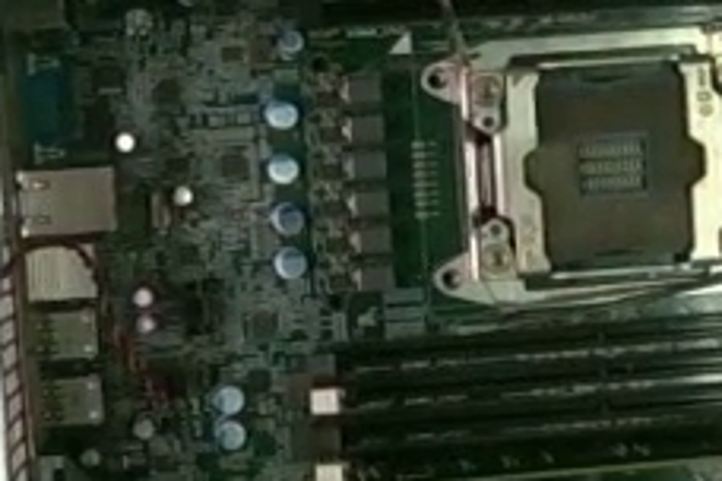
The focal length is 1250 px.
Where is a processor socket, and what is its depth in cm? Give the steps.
Location: (609, 147)
Edges: (599, 36), (616, 298)
Apparent size = √((616 − 599)² + (298 − 36)²) = 263 px
True size ≈ 7.3 cm
Distance from the camera = focal length × true size ÷ apparent size = 1250 × 7.3 ÷ 263 = 34.7 cm
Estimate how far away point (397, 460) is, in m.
0.345
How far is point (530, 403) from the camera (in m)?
0.349
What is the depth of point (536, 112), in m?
0.347
